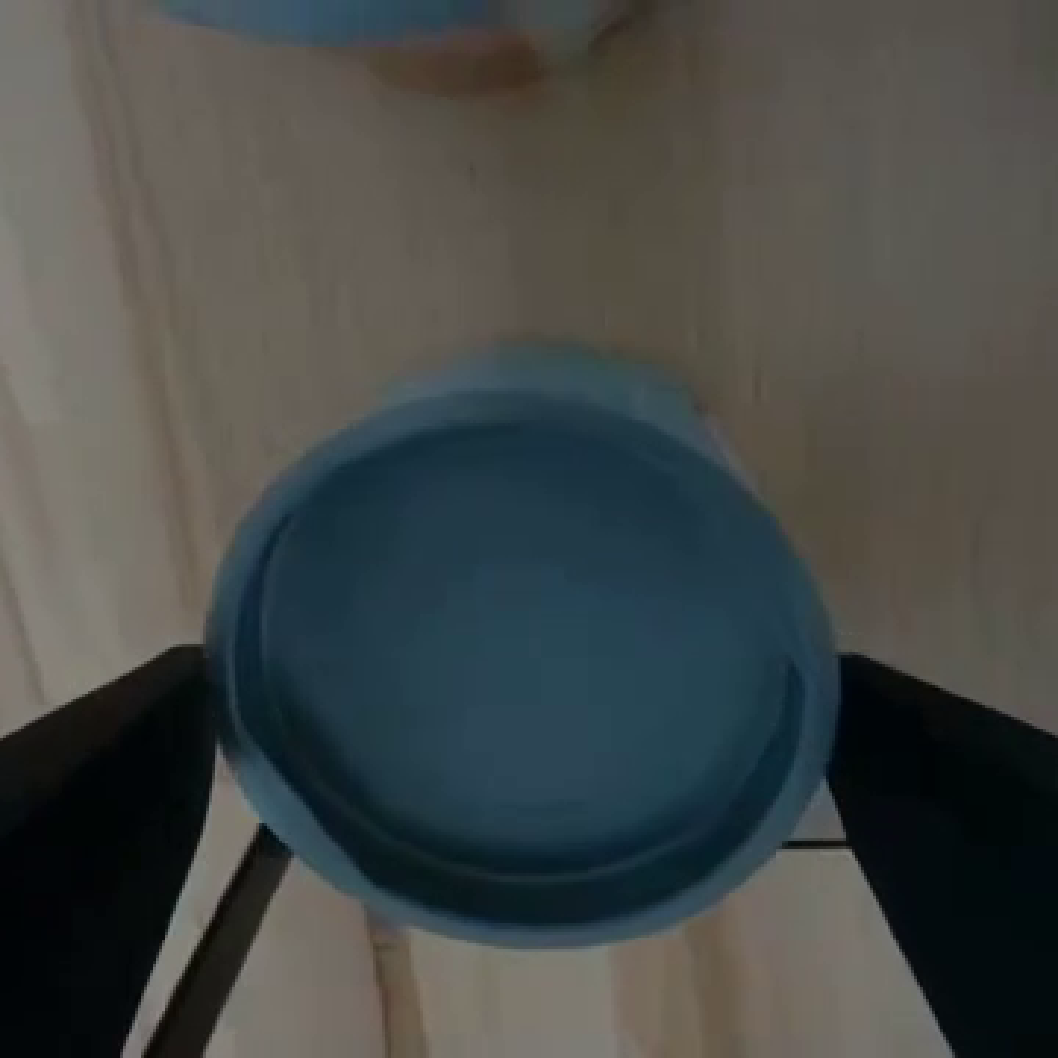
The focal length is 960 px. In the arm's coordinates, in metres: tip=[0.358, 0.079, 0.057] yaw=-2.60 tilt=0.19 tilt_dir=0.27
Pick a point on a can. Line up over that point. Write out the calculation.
Can: pixel (518, 639)
Where the gripper would land: (541, 705)
Gap right in the image ≈ -0.003 m
Gap up in the image ≈ 0.009 m
Image right, in the arm's axes = (cos(yaw), sin(yaw)) = (cos(-2.60), sin(-2.60)) = (-0.857, -0.516)
Image up, in the arm's axes = (-sin(yaw), cos(yaw)) = (0.516, -0.857)
Move = gap right × image right + gap up × image up = -0.003 × (-0.857, -0.516) + 0.009 × (0.516, -0.857) = (0.007, -0.006) m
New position = tip + move = (0.358, 0.079) + (0.007, -0.006) = (0.365, 0.073) m
Distance to move = √(0.007² + (-0.006)²) = 0.009 m
Lined up before the move (within 0.02 m)? 0.009 < 0.02, so yes
